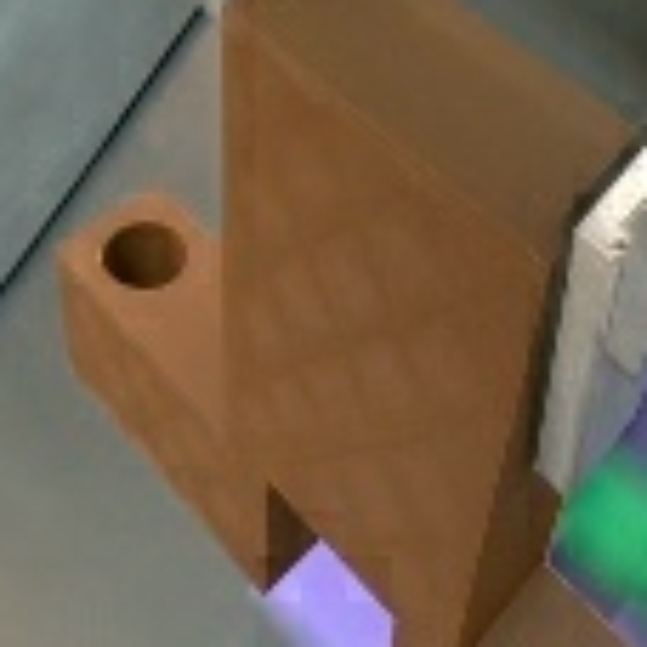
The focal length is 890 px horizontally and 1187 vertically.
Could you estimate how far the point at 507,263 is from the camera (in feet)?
0.361

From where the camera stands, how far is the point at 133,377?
20.4 centimetres

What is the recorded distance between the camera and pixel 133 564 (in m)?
0.473

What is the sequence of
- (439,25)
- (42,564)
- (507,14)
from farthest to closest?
(507,14)
(42,564)
(439,25)

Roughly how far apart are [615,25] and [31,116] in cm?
33.4

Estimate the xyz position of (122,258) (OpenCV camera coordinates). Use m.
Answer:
(-0.048, -0.011, 0.219)

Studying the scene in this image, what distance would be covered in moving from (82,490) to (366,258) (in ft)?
1.298

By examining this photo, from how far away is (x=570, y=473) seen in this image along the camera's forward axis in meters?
0.125

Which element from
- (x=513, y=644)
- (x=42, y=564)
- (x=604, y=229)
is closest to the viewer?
(x=604, y=229)

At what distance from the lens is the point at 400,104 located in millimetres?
124

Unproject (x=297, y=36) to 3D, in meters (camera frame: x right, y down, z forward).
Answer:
(-0.003, -0.031, 0.132)

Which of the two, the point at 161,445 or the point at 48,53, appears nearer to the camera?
the point at 161,445

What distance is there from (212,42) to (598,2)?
0.230 meters

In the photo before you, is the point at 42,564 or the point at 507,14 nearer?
the point at 42,564

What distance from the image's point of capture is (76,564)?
0.480m

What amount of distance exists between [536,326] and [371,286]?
0.095ft

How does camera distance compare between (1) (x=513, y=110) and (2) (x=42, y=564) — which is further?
(2) (x=42, y=564)

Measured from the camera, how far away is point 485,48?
0.446 feet

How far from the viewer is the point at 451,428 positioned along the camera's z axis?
128 millimetres

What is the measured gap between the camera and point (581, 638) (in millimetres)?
160

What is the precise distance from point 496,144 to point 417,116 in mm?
11

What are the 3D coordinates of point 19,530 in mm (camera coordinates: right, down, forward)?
(-168, 87, 493)
